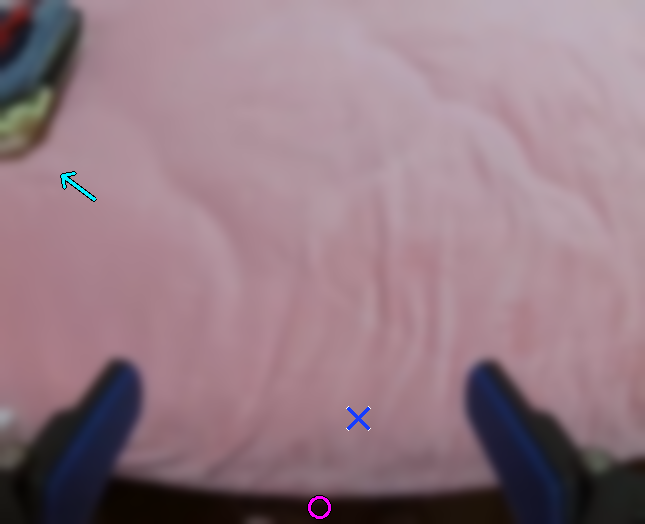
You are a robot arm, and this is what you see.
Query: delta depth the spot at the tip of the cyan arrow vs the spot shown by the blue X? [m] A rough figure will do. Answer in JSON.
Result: {"result_m": 0.12}
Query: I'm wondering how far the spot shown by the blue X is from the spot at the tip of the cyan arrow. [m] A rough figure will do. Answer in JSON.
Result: {"result_m": 0.47}
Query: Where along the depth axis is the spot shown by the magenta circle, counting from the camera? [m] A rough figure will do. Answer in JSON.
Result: {"result_m": 0.81}
